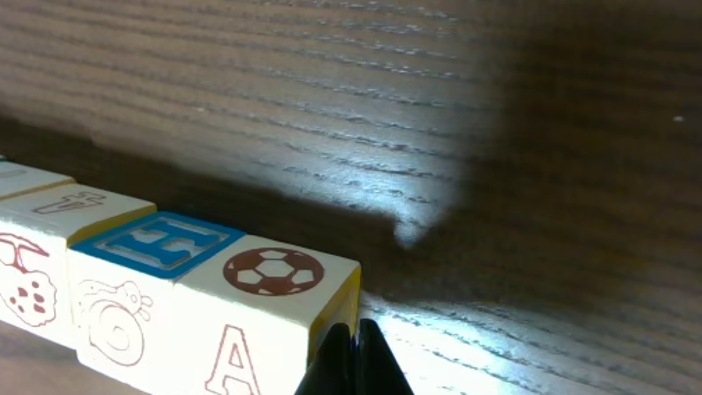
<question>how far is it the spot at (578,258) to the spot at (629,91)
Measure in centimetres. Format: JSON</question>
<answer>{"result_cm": 3.3}</answer>
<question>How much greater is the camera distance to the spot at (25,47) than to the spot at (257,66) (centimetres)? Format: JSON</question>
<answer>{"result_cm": 2.3}</answer>
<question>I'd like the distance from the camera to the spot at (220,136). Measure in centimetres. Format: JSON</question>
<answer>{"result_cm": 11.2}</answer>
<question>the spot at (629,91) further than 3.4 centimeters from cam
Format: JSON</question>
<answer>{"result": true}</answer>
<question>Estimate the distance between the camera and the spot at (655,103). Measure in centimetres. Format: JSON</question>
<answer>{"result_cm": 7.9}</answer>
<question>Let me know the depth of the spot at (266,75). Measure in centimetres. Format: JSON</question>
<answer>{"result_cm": 10.3}</answer>
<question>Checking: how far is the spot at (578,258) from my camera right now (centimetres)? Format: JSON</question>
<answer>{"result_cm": 9.0}</answer>
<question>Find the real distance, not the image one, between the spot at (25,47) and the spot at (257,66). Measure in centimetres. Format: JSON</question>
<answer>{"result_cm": 7.6}</answer>
